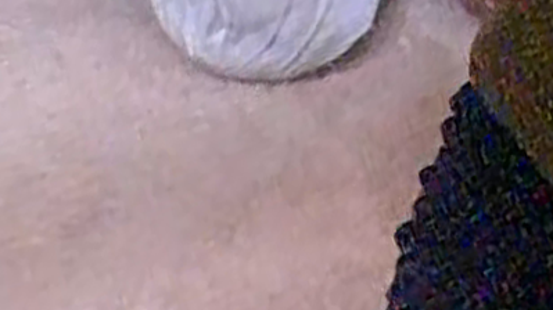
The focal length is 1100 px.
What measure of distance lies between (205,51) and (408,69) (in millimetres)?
291

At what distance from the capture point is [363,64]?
1.588 metres

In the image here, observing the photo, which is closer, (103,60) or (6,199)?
(6,199)

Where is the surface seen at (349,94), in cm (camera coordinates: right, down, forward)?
(10.4, -8.5, 155.1)

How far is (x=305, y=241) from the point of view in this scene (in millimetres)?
1376

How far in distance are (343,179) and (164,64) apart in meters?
0.300

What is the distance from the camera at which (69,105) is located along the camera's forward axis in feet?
4.931

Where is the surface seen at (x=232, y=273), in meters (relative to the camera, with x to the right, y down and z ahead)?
(-0.053, 0.142, 1.341)

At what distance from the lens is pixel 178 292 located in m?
1.318

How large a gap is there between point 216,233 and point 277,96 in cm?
24.1

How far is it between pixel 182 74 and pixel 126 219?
0.240 m

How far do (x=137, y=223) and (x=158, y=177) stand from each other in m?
0.077

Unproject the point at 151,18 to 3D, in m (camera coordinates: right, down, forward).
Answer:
(-0.180, -0.197, 1.585)

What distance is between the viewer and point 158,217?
4.581 ft

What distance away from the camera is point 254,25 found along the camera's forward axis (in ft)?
5.079

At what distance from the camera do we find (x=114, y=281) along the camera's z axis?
4.318 feet

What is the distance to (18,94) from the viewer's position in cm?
151.5

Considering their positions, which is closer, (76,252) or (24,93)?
(76,252)

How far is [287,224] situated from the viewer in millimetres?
1396

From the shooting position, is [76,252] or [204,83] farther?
[204,83]
